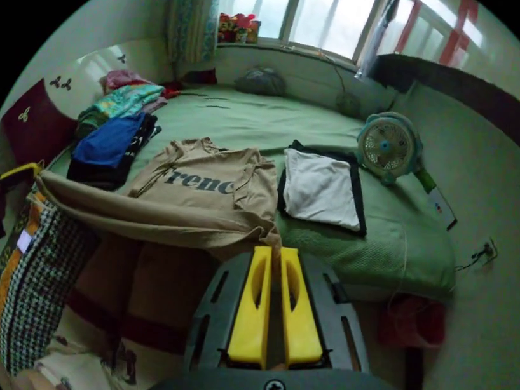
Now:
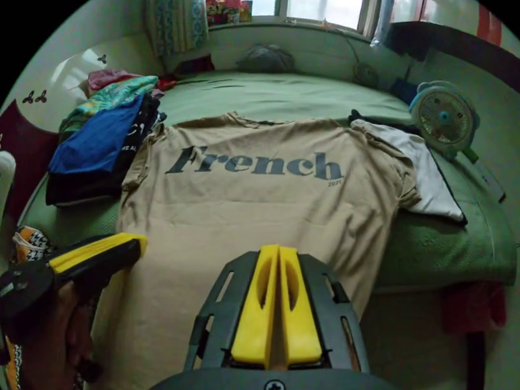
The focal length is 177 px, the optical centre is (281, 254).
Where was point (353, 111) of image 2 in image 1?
[295, 141]
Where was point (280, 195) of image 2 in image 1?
[207, 200]
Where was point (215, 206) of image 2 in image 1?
[171, 202]
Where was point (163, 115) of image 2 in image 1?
[159, 128]
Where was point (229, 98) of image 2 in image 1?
[211, 121]
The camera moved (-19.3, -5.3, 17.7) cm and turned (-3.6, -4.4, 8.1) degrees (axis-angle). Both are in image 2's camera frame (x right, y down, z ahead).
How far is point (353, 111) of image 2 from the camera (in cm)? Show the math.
In image 1: (295, 141)
Lens distortion: too large to triangulate
Depth ≈ 42.7 cm
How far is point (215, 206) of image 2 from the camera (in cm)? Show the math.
In image 1: (171, 202)
Lens distortion: too large to triangulate
Depth ≈ 28.8 cm
